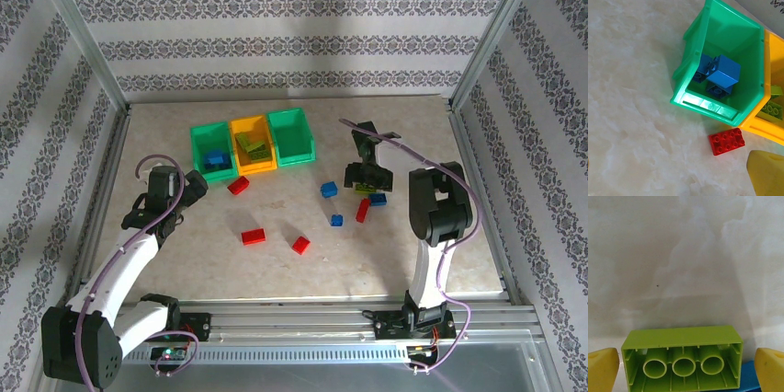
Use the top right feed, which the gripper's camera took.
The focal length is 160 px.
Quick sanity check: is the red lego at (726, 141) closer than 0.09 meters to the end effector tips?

no

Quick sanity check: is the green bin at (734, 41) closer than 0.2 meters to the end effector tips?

no

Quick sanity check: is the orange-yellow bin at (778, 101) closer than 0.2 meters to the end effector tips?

no

